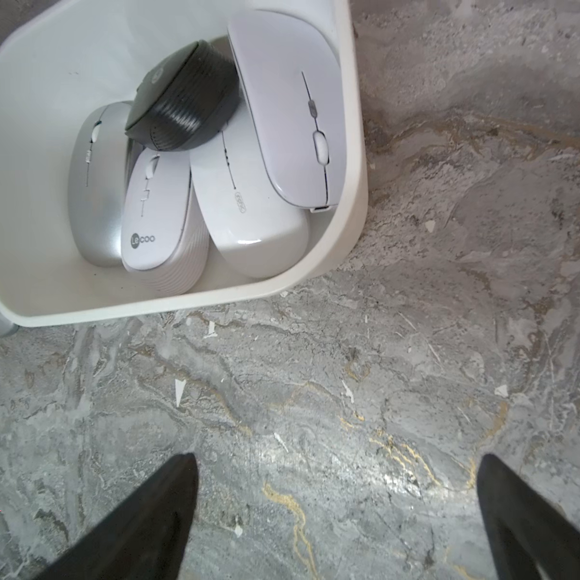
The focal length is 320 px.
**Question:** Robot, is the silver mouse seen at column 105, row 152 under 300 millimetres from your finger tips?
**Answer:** Yes

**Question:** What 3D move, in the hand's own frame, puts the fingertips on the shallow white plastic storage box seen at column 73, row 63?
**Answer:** Left: 170 millimetres; up: 114 millimetres; forward: 180 millimetres

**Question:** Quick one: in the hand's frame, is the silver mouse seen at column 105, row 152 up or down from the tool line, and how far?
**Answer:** Up: 64 millimetres

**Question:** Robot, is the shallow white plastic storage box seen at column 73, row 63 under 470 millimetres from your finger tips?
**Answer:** Yes

